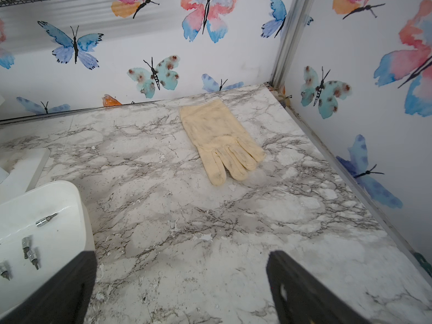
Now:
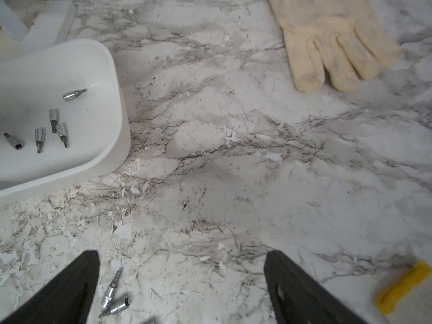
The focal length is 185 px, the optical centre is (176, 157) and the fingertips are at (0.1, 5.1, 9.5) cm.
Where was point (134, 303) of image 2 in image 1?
out of view
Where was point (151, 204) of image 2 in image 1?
[115, 306]
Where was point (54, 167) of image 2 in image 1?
[25, 290]
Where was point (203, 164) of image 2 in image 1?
[156, 256]
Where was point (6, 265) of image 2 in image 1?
out of view
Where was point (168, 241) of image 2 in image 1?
out of view
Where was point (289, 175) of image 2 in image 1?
[219, 249]
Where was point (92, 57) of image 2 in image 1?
[59, 190]
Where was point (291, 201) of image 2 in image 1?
[224, 270]
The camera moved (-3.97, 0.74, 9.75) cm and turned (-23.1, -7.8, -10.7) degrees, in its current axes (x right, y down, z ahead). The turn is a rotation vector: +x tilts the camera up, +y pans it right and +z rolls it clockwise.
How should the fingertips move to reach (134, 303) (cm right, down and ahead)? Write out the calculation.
Match in image 1: out of view, so can't triangulate
Estimated depth ≈ 20.1 cm
Right of the camera ≈ -4.6 cm
Down from the camera ≈ 14.8 cm
From the fingertips = (right, down, depth) - fingertips = (-4.6, 14.8, 20.1) - (0.1, 5.1, 9.5) = (-4.7, 9.7, 10.6) cm
Between the fingers? no
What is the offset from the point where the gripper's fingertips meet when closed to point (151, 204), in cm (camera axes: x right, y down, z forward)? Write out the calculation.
Match in image 1: (115, 306)
Lens distortion: small
Corrected for the turn = (115, 306) rotated by (23.1, 7.8, 10.7) degrees = (136, 198)
Shift in x = 136 - 151 = -15 px
Pixels from centre = 136 - 176 = -40 px
Depth = (focal length · move right - pixels from centre · move ahead) / shift = (185 · (-3.97) - (-40) · 9.75) / (-15) = (-734.45 - (-390)) / (-15) = -344.45 / (-15) = 23.0 cm
Right of the camera ≈ -3.1 cm
Down from the camera ≈ 5.4 cm
From the fingertips = (right, down, depth) - fingertips = (-3.1, 5.4, 23.0) - (0.1, 5.1, 9.5) = (-3.2, 0.3, 13.5) cm
Between the fingers? no
